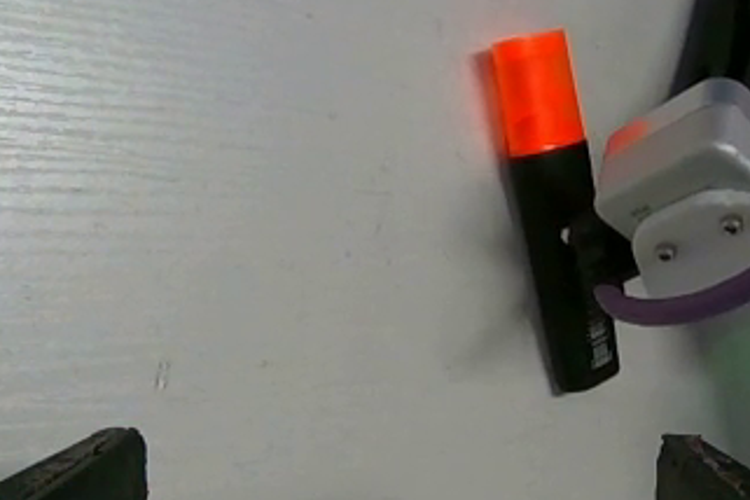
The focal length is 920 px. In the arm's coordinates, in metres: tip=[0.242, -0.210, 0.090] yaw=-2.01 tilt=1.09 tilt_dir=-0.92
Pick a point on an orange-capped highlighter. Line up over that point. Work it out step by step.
Orange-capped highlighter: pixel (552, 188)
Going straight down, the gripper lands at: (181, 428)
Error right in the image ≈ 0.105 m
Error up in the image ≈ 0.065 m
Image right, in the arm's axes = (cos(yaw), sin(yaw)) = (cos(-2.01), sin(-2.01)) = (-0.425, -0.905)
Image up, in the arm's axes = (-sin(yaw), cos(yaw)) = (0.905, -0.425)
Move = error right × image right + error up × image up = 0.105 × (-0.425, -0.905) + 0.065 × (0.905, -0.425) = (0.014, -0.123) m
Goal = tip + move = (0.242, -0.210) + (0.014, -0.123) = (0.256, -0.333) m
Length of the move = √(0.014² + (-0.123)²) = 0.124 m
Lined up before moving (within 0.02 m)? 0.124 ≥ 0.02, so no
